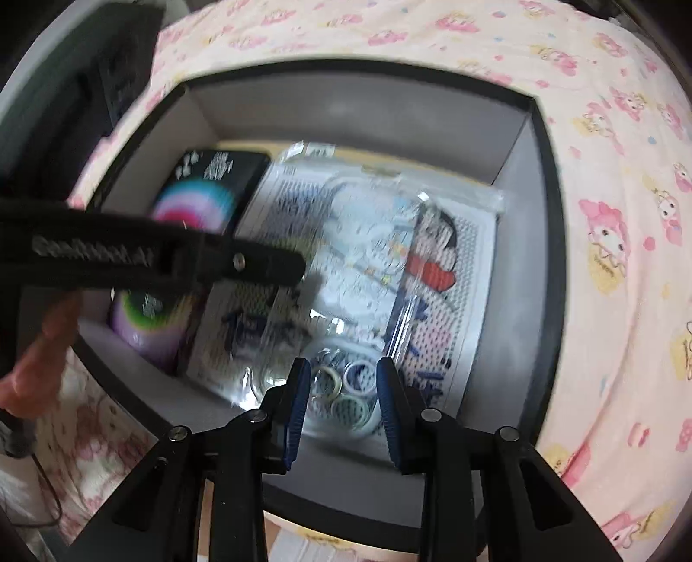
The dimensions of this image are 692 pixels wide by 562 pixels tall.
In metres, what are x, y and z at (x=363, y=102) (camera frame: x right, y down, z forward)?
(0.015, -0.142, 0.158)

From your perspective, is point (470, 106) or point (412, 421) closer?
point (412, 421)

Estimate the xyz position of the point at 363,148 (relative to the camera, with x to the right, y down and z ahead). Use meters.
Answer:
(0.019, -0.127, 0.205)

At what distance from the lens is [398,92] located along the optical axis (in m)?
0.14

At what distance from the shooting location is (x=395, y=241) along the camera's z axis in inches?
6.09

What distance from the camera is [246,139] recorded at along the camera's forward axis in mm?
229

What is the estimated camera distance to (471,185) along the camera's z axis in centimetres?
17.0

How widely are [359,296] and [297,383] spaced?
0.07 m

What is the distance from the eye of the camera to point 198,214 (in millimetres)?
177

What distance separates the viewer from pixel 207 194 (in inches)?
7.12

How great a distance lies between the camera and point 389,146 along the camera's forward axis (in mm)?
195

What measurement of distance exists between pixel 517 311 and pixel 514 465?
0.08 metres

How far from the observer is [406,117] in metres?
0.16

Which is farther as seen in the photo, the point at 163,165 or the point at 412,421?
the point at 163,165

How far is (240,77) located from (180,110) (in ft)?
0.25

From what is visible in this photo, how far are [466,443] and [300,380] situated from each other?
65mm

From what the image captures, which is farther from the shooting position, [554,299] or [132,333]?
[132,333]

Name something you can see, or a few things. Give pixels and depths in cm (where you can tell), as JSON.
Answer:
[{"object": "grey box", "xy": [549, 259], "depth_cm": 8.7}, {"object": "bead-art packet", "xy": [445, 281], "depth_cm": 14.6}, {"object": "pink cartoon bedsheet", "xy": [626, 215]}, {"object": "black Smart Devil carton", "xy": [203, 194], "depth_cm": 18.1}, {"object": "clear phone case", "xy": [368, 268]}]
